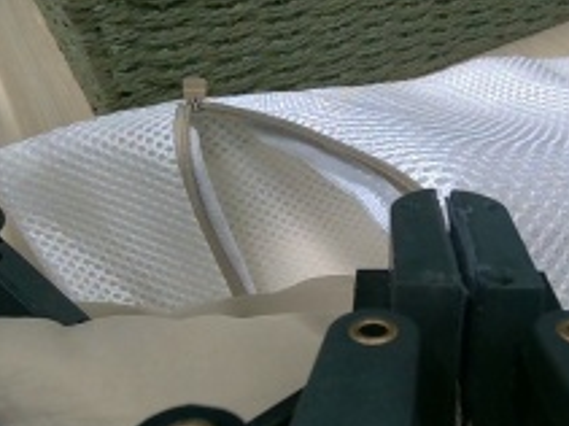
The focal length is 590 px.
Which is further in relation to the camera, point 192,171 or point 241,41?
point 241,41

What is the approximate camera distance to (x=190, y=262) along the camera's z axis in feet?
0.678

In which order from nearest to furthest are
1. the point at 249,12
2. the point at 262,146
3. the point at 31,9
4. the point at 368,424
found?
the point at 368,424 → the point at 262,146 → the point at 249,12 → the point at 31,9

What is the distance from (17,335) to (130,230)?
0.195 feet

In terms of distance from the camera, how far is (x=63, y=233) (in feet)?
0.709

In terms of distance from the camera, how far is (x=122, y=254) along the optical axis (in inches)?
8.39

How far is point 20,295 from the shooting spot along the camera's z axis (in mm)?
165

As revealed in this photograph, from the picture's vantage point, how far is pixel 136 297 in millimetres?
216

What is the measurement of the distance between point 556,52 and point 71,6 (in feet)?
0.934

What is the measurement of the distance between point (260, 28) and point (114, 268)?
0.414 feet

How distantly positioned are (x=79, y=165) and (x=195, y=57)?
8.3cm

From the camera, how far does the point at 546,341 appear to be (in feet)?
0.213

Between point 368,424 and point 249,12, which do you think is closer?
point 368,424

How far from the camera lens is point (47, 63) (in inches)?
14.61

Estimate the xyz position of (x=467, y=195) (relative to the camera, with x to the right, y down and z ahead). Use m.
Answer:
(0.035, -0.003, 0.108)

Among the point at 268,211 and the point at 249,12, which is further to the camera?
the point at 249,12

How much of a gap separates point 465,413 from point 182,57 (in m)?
0.217

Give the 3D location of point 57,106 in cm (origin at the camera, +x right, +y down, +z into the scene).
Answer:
(-12.0, -5.8, 34.4)

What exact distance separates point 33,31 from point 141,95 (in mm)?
169

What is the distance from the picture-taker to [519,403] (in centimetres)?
7.5

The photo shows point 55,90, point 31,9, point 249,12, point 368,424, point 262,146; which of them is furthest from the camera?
point 31,9

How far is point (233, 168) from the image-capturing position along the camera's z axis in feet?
0.624

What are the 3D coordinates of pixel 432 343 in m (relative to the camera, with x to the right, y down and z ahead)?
(0.020, 0.018, 0.078)
